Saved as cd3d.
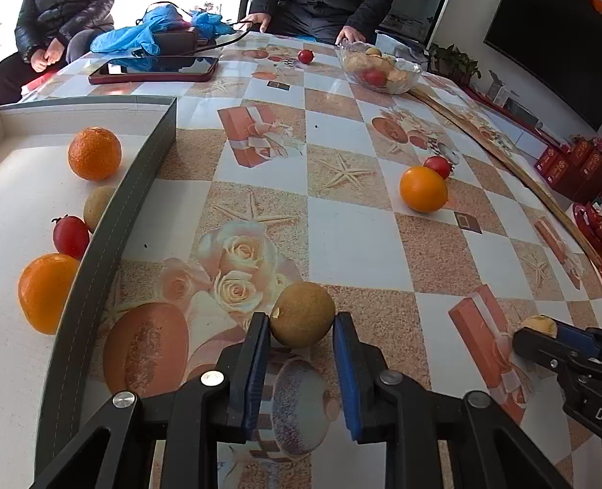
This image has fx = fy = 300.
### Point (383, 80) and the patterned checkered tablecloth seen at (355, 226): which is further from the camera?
point (383, 80)

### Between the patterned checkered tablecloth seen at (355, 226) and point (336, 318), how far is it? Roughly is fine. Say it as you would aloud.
three inches

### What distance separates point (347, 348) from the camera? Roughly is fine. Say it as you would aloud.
four inches

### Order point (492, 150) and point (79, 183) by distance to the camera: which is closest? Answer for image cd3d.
point (79, 183)

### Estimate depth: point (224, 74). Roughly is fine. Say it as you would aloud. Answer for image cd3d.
twelve inches

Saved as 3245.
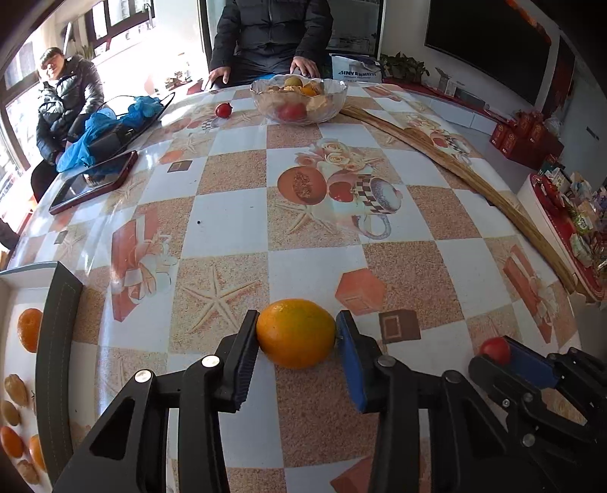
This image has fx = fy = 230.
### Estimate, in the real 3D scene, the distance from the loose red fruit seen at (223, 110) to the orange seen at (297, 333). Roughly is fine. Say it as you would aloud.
twelve inches

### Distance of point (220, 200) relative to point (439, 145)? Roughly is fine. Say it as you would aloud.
eleven inches

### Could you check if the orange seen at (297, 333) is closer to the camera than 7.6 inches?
yes

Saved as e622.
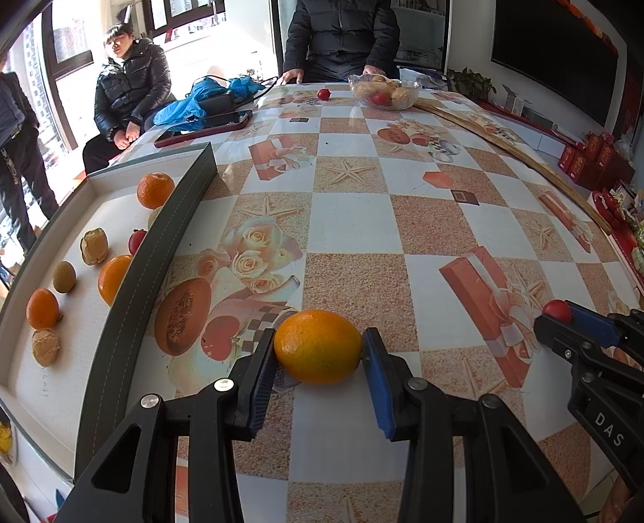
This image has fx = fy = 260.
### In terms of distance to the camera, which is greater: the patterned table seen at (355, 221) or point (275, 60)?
point (275, 60)

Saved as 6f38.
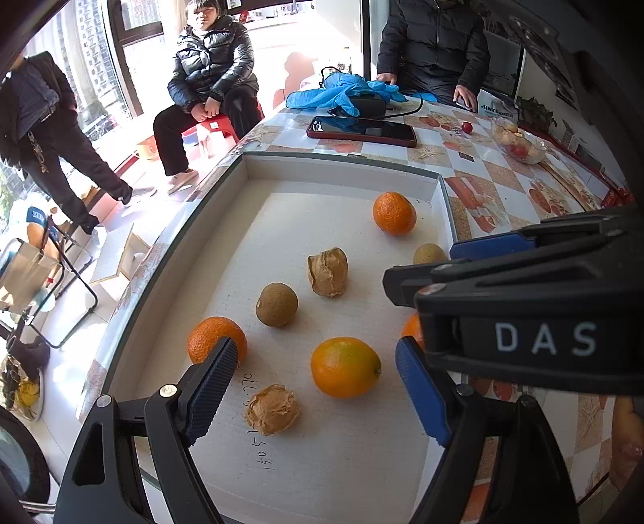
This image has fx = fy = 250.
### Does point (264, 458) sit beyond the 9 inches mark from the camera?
no

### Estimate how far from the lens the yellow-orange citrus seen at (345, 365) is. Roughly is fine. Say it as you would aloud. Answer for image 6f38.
four inches

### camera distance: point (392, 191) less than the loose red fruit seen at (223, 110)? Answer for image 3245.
yes

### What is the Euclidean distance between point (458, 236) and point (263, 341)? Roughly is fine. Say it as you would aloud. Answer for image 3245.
seven inches

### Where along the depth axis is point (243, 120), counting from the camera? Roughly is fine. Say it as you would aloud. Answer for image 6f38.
thirty-eight inches

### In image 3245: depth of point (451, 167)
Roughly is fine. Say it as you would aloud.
eight inches

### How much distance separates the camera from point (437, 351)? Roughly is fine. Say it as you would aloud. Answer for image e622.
five inches

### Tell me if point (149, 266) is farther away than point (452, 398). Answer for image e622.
yes

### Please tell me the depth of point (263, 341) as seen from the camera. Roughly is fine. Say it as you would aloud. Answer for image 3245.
four inches

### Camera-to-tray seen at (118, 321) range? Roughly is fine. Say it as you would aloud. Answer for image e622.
four inches

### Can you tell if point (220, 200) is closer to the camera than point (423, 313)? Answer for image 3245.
no

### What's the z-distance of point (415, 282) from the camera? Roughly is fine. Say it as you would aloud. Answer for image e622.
six inches

